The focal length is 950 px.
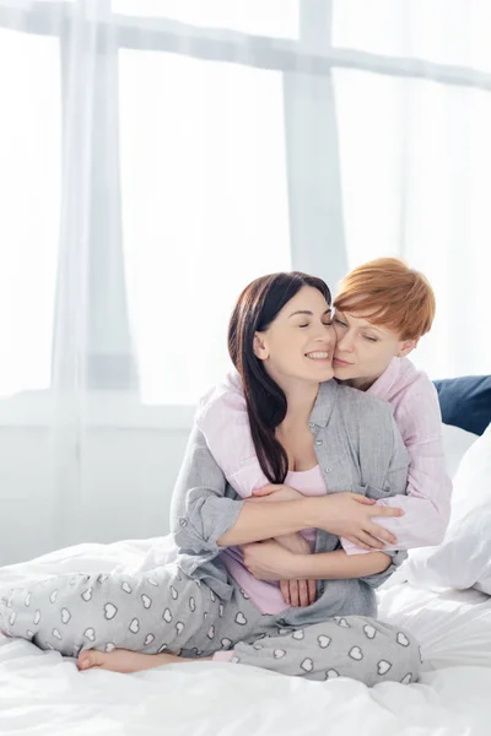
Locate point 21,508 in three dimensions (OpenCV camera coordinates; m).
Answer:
(-0.66, 0.41, 2.78)

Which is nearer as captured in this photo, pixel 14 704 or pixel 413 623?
pixel 14 704

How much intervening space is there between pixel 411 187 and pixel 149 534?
4.51ft

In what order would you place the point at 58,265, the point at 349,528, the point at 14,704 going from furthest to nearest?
the point at 58,265
the point at 349,528
the point at 14,704

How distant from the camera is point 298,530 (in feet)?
5.38

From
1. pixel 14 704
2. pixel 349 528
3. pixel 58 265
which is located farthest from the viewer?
pixel 58 265

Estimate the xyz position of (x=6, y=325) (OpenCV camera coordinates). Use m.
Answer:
(-0.69, -0.12, 2.74)

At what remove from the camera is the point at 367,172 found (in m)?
3.01

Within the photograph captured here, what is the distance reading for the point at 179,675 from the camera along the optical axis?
136 centimetres

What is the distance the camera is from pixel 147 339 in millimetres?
2830

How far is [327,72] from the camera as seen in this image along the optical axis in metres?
2.98

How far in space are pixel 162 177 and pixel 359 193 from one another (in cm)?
63

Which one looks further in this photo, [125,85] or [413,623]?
[125,85]

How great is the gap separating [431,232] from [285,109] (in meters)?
0.61

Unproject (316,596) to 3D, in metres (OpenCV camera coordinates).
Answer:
(0.12, 0.40, 1.67)

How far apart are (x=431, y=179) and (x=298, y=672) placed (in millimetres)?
2027

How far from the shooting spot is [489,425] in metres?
2.19

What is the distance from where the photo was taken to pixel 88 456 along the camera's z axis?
2789 millimetres

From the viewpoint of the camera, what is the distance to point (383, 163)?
3.02 meters

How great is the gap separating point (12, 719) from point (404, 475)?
781 millimetres

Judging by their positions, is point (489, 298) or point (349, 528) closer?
point (349, 528)

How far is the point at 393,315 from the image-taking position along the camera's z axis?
1.68m

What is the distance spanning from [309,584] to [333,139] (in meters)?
1.72
